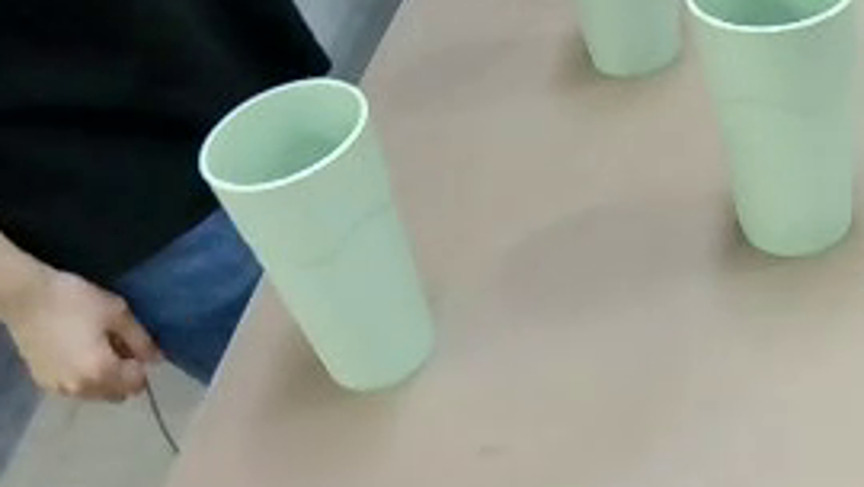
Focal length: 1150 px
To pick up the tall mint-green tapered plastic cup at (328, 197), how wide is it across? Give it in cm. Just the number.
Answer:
7.6
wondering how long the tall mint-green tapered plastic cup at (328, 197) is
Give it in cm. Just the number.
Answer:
17.4
